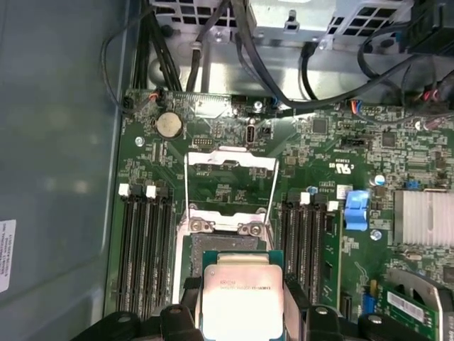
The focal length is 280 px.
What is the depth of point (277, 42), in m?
0.253
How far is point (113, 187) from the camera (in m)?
0.223
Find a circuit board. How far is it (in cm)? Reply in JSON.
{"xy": [327, 154], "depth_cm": 23.0}
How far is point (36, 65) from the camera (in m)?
0.127
